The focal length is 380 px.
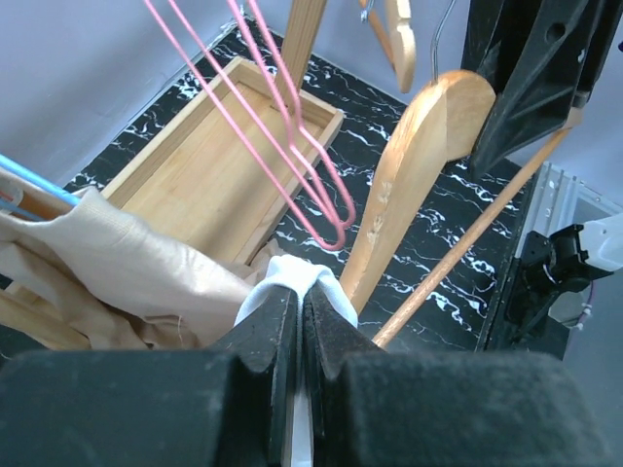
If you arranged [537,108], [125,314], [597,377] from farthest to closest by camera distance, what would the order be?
[597,377] > [125,314] > [537,108]

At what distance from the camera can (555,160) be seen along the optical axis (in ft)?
2.633

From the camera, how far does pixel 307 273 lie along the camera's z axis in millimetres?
132

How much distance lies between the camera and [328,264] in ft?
2.056

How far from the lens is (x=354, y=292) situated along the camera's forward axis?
186 mm

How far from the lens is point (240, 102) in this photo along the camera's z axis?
715 millimetres

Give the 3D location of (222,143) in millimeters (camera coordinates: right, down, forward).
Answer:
(-147, -166, 684)

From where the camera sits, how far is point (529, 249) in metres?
0.698

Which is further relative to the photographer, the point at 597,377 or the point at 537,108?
the point at 597,377

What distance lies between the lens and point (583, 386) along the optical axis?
2.011ft

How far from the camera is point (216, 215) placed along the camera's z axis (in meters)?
0.623

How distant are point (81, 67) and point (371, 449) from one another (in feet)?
2.202

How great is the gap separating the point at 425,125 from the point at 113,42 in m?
0.597

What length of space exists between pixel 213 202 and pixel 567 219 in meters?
0.690

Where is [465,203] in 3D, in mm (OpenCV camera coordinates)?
(310, -62, 732)

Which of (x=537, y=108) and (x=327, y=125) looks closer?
(x=537, y=108)

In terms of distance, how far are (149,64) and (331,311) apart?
72.2 centimetres

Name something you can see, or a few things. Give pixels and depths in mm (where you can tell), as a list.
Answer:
- t-shirt (292, 277): 128 mm
- pink wire hanger (292, 146)
